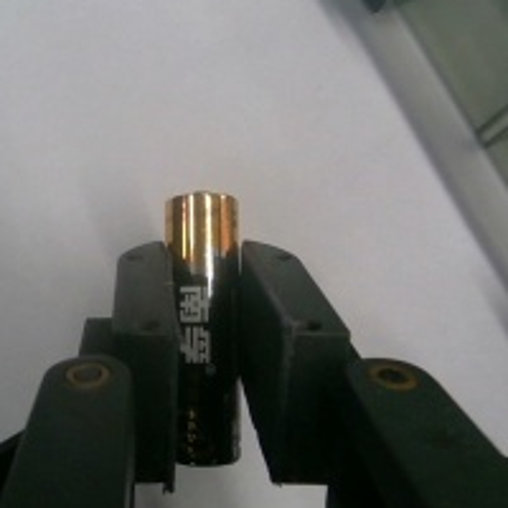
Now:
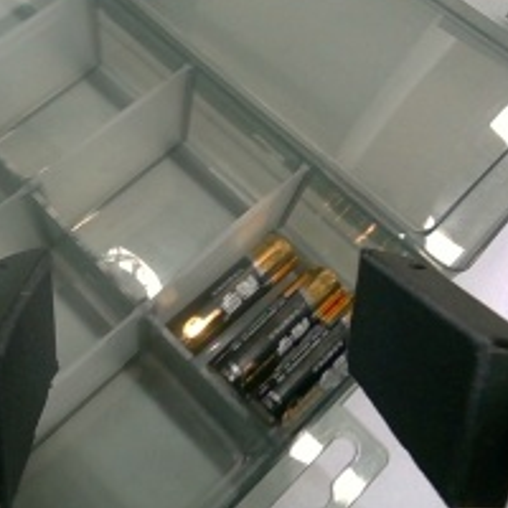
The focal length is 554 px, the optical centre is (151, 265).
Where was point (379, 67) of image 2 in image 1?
out of view
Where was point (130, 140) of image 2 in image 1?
out of view
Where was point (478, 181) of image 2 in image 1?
out of view
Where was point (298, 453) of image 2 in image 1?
out of view
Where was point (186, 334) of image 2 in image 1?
out of view
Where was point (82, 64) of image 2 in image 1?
out of view
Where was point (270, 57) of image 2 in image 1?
out of view
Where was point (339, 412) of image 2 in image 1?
out of view
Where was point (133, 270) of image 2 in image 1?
out of view
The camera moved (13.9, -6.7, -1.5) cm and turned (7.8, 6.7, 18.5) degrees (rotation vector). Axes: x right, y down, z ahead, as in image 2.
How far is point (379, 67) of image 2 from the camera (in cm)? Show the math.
Same point in image 1: out of view, so can't triangulate
Estimated depth ≈ 22.0 cm
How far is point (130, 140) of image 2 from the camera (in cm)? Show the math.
Same point in image 1: out of view, so can't triangulate
Estimated depth ≈ 17.7 cm
